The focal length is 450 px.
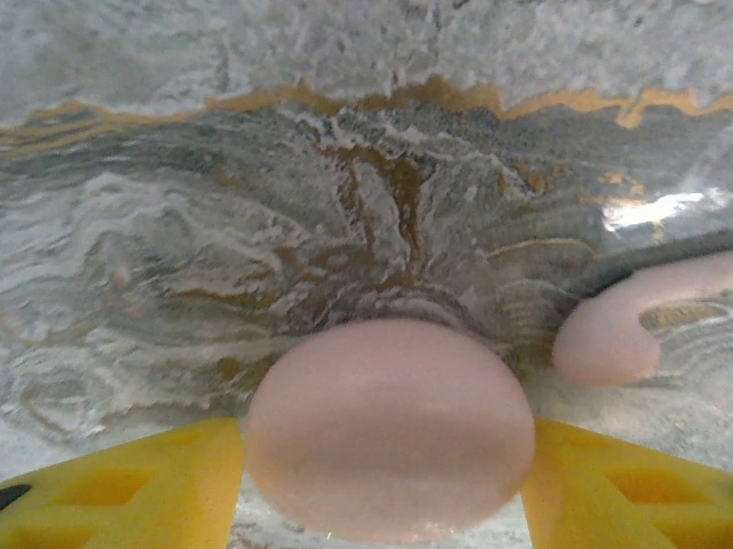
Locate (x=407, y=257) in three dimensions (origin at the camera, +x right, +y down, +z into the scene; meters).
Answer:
(0.005, -0.003, 0.070)

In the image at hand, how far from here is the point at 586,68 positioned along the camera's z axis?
54 millimetres

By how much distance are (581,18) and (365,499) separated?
0.223ft

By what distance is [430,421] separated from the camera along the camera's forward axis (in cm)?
6.2

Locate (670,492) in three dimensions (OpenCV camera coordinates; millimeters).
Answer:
(41, 30, 61)

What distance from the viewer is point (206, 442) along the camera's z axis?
0.07 metres

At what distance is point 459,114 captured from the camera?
5.7 cm

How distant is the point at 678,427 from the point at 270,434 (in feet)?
0.28

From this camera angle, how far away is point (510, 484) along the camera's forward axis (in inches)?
2.67

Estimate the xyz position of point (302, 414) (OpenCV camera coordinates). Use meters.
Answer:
(-0.010, 0.020, 0.063)

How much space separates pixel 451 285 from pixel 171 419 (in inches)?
2.61

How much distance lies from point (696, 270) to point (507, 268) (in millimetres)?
29

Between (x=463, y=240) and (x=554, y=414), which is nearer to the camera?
(x=463, y=240)

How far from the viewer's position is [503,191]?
0.06 m

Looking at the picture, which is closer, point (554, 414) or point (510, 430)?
point (510, 430)

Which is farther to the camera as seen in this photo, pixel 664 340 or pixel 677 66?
pixel 664 340

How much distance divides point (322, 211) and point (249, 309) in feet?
0.08

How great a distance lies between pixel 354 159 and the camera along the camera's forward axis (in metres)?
0.06

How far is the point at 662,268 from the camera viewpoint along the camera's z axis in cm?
6.9

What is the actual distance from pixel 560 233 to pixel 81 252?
74 millimetres

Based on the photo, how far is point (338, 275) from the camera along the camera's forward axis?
0.07 m
